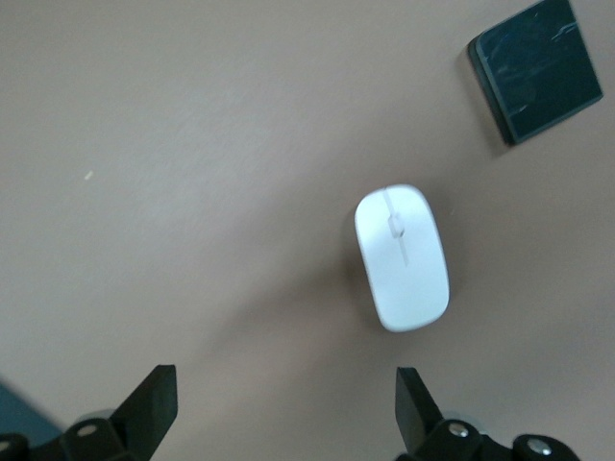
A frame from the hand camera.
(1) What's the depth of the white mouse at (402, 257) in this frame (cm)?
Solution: Roughly 28 cm from the viewpoint.
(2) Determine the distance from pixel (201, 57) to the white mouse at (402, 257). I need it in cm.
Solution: Somewhere around 21 cm.
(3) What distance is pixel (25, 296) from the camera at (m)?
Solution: Looks like 0.28 m.
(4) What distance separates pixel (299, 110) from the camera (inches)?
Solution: Depth: 11 in.
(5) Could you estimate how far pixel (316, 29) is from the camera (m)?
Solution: Somewhere near 0.27 m.
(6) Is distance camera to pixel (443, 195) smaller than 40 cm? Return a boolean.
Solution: True
